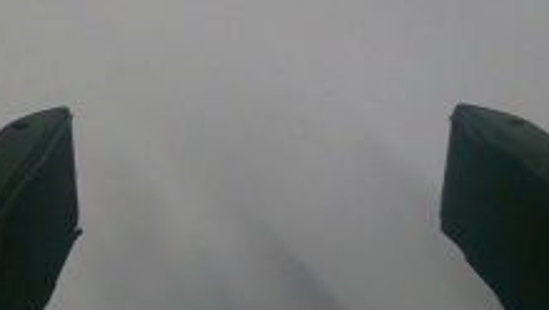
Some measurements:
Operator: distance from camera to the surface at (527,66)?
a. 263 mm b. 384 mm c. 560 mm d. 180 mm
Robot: d
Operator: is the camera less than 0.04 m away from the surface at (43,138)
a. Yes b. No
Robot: b
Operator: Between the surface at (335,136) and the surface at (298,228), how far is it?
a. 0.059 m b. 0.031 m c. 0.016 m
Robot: b
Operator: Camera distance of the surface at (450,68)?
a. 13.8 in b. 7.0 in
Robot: b
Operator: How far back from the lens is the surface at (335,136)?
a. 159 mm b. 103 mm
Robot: a
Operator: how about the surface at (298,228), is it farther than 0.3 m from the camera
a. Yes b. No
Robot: b
